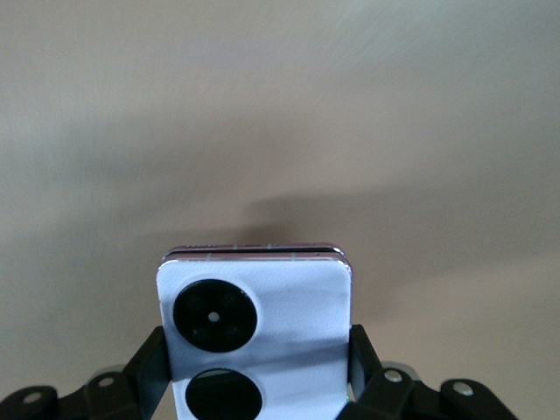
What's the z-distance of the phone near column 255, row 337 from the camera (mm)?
133 mm.

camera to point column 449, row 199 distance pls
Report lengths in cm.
Maybe 18.0 cm.

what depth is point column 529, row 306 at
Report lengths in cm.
Depth: 20.6 cm.

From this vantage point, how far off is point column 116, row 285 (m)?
0.193 m.

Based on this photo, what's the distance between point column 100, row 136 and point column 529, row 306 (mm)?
I get 262 mm.

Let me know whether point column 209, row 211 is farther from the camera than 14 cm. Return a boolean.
True

